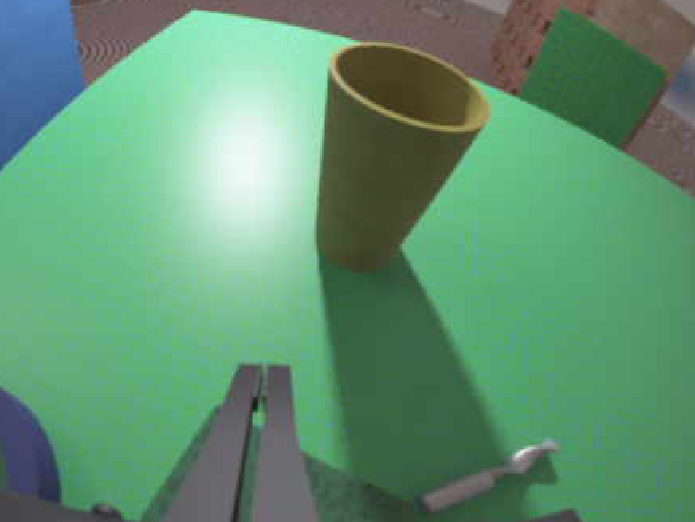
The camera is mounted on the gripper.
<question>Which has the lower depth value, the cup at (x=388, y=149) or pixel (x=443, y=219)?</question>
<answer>the cup at (x=388, y=149)</answer>
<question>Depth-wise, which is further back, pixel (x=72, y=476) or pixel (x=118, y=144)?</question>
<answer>pixel (x=118, y=144)</answer>
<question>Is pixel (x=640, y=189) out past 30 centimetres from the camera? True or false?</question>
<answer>true</answer>
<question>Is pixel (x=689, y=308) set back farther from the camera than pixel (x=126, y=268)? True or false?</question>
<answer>true</answer>
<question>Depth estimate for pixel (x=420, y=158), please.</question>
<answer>15.4 centimetres</answer>
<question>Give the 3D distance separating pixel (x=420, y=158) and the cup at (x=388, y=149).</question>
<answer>1.3 centimetres</answer>
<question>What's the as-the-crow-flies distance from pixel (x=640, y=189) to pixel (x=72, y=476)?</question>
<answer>58.8 centimetres</answer>
